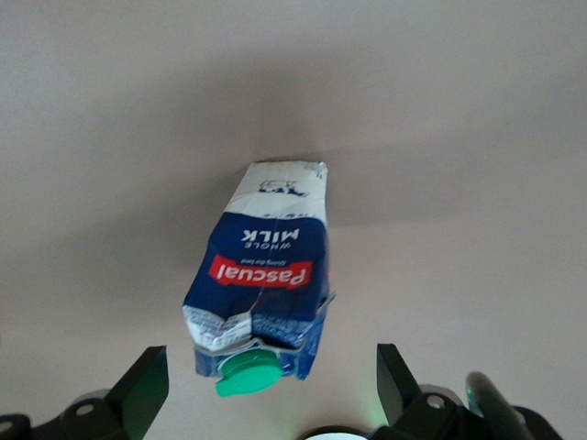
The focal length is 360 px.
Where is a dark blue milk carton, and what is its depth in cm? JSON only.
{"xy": [258, 298], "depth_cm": 17.2}
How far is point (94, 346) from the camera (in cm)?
47.3
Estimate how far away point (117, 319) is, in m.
0.445
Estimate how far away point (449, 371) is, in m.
0.482
